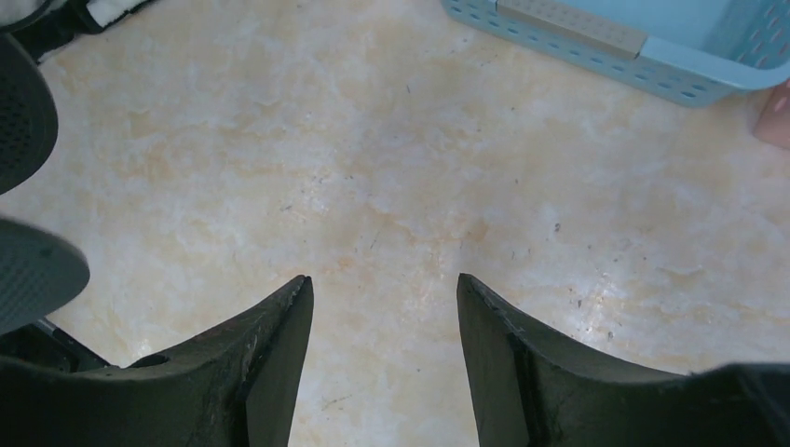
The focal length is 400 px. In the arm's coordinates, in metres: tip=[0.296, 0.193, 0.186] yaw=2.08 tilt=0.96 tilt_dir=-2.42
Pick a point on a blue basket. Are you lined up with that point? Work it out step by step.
Blue basket: at (681, 50)
Where the gripper would land if lowered vertically: (451, 265)
Error right in the picture ≈ 0.128 m
Error up in the picture ≈ 0.112 m
Picture right, in the arm's axes = (cos(yaw), sin(yaw)) = (cos(2.08), sin(2.08)) = (-0.487, 0.873)
Picture up, in the arm's axes = (-sin(yaw), cos(yaw)) = (-0.873, -0.487)
Move = error right × picture right + error up × picture up = 0.128 × (-0.487, 0.873) + 0.112 × (-0.873, -0.487) = (-0.160, 0.057) m
Goal = tip + move = (0.296, 0.193) + (-0.160, 0.057) = (0.136, 0.250) m
Length of the move = √((-0.160)² + 0.057²) = 0.170 m
Lined up (within 0.02 m)? 0.170 ≥ 0.02, so no
